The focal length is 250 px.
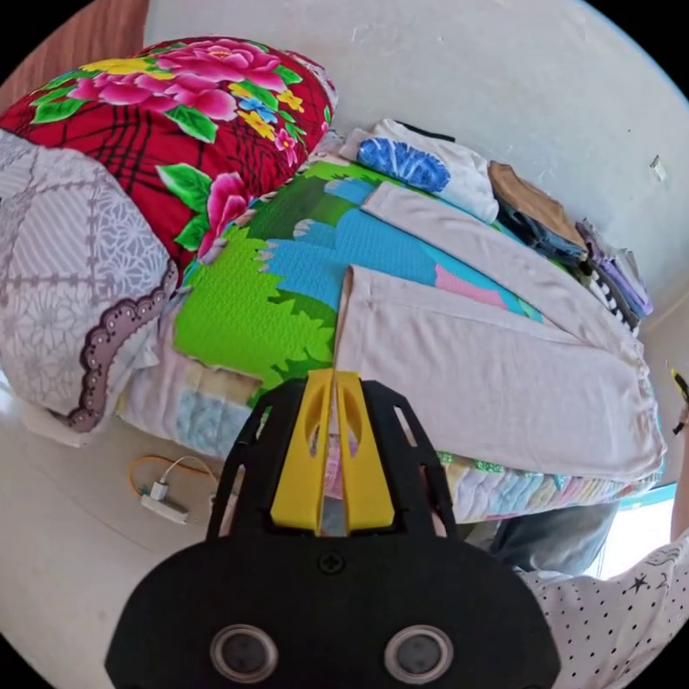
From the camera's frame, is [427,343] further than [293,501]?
Yes

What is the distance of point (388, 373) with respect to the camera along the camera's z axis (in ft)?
0.761

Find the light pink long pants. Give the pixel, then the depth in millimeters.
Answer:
[482, 361], 273 millimeters

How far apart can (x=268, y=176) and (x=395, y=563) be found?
1.317 ft

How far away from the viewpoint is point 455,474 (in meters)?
0.227

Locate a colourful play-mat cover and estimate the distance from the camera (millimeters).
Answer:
(265,308), 231 millimeters

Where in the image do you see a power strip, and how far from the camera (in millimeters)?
[165, 503], 494 millimeters

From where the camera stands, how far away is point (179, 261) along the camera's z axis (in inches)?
7.12

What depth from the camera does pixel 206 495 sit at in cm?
56.3

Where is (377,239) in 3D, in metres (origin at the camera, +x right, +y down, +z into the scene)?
(0.049, -0.154, 0.342)

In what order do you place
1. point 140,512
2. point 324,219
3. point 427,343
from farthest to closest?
point 140,512 → point 324,219 → point 427,343

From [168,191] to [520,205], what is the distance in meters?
0.752

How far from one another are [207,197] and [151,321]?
0.128 metres

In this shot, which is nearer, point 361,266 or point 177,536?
point 361,266

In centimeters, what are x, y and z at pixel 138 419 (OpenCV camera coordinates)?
(-21.1, 7.2, 19.0)

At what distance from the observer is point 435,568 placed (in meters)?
0.039

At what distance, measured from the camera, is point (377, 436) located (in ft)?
0.268

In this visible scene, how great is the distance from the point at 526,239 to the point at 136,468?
1334 mm

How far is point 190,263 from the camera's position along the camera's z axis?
0.204m

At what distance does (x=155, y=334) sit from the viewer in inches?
8.05
